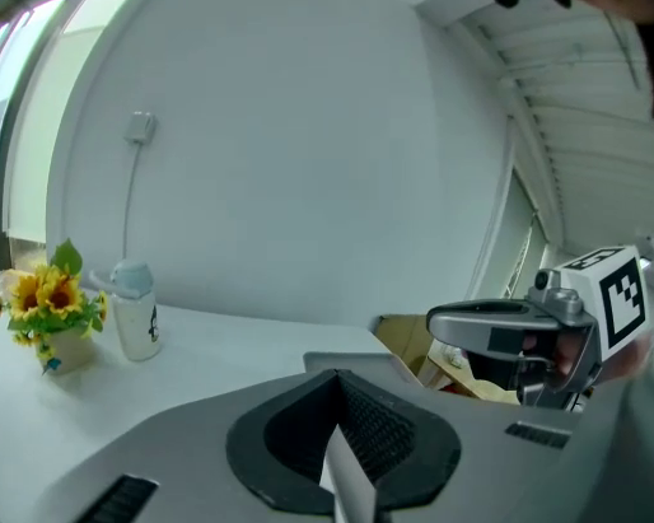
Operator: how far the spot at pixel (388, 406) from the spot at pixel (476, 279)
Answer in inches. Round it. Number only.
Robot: 62
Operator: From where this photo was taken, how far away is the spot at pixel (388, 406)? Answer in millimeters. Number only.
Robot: 58
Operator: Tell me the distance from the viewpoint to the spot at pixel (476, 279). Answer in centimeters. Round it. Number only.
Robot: 120
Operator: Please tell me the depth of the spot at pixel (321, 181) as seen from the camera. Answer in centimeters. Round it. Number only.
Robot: 64
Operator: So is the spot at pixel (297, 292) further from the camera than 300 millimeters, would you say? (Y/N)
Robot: Y
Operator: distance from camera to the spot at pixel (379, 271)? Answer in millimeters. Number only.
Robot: 841
